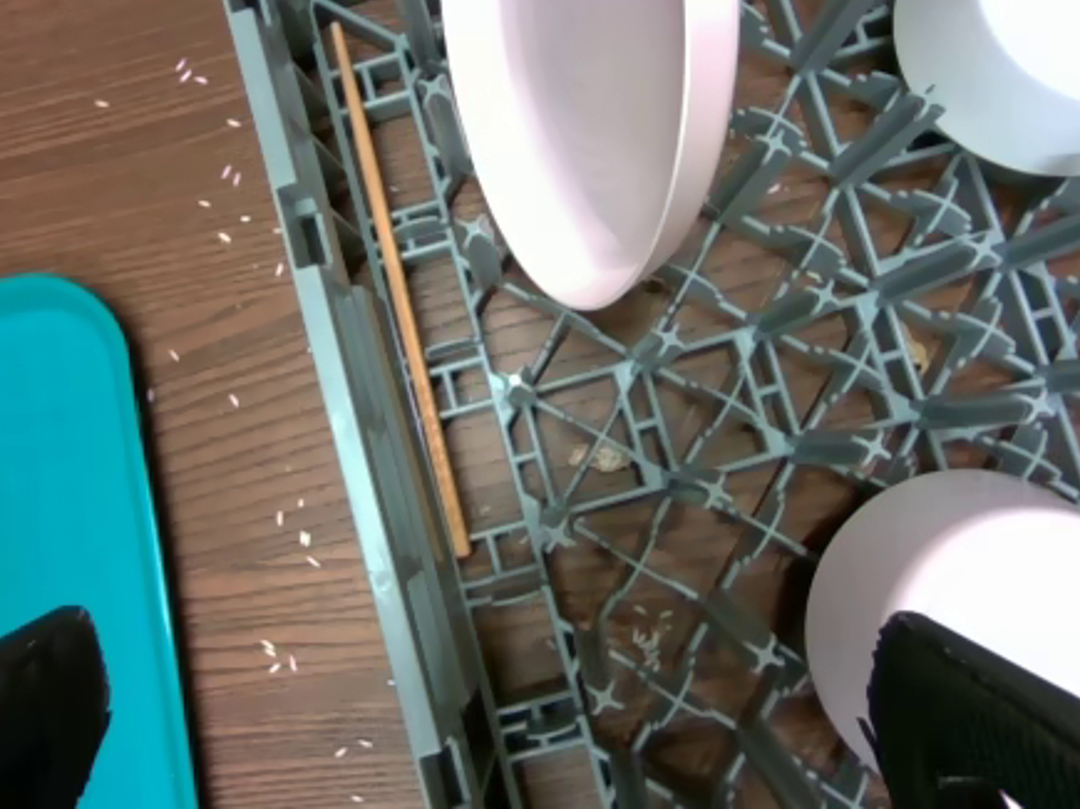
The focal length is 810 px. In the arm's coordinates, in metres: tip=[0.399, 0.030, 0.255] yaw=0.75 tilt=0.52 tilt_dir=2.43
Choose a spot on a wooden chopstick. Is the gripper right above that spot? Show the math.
Wooden chopstick: at (413, 346)
Spot straight below the gripper: (524, 497)
Offset right in the image ≈ -0.046 m
Offset up in the image ≈ 0.062 m
Image right, in the arm's axes = (cos(yaw), sin(yaw)) = (cos(0.75), sin(0.75)) = (0.732, 0.682)
Image up, in the arm's axes = (-sin(yaw), cos(yaw)) = (-0.682, 0.732)
Move = offset right × image right + offset up × image up = -0.046 × (0.732, 0.682) + 0.062 × (-0.682, 0.732) = (-0.076, 0.014) m
Target = tip + move = (0.399, 0.030) + (-0.076, 0.014) = (0.323, 0.044) m
Length of the move = √((-0.076)² + 0.014²) = 0.077 m
Lined up (within 0.02 m)? 0.077 ≥ 0.02, so no
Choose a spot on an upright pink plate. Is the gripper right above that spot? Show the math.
Upright pink plate: at (584, 88)
Spot straight below the gripper: (524, 497)
Offset right in the image ≈ 0.022 m
Offset up in the image ≈ 0.144 m
Image right, in the arm's axes = (cos(yaw), sin(yaw)) = (cos(0.75), sin(0.75)) = (0.732, 0.682)
Image up, in the arm's axes = (-sin(yaw), cos(yaw)) = (-0.682, 0.732)
Move = offset right × image right + offset up × image up = 0.022 × (0.732, 0.682) + 0.144 × (-0.682, 0.732) = (-0.082, 0.120) m
Target = tip + move = (0.399, 0.030) + (-0.082, 0.120) = (0.317, 0.150) m
Length of the move = √((-0.082)² + 0.120²) = 0.145 m
Lined up (within 0.02 m)? 0.145 ≥ 0.02, so no
